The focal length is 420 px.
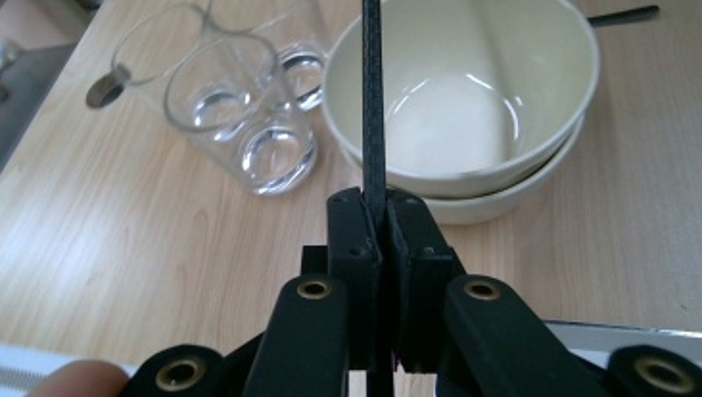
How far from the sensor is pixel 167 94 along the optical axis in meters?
0.244

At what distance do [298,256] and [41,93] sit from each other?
1.986 m

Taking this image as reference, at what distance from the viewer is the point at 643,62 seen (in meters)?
0.268

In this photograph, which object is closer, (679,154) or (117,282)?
(679,154)

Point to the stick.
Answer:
(371, 77)

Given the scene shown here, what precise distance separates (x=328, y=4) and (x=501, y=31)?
0.670 ft

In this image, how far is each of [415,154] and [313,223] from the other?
0.270ft

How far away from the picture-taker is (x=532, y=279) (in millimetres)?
223

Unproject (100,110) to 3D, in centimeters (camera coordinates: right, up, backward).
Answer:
(-24.4, 8.6, -39.5)

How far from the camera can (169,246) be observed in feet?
0.967

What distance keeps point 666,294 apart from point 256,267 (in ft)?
0.733

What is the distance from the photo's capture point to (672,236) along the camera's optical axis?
0.216 m

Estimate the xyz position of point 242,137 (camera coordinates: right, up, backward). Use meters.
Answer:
(-0.061, 0.035, -0.234)

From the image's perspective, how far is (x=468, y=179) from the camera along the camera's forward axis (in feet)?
0.543

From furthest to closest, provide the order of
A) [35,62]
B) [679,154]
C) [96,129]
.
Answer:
[35,62] → [96,129] → [679,154]

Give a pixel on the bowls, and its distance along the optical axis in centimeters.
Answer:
[465,94], 24.4 centimeters

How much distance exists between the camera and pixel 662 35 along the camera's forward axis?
0.273 meters

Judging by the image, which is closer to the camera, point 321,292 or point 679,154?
point 321,292

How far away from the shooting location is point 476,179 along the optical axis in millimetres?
166
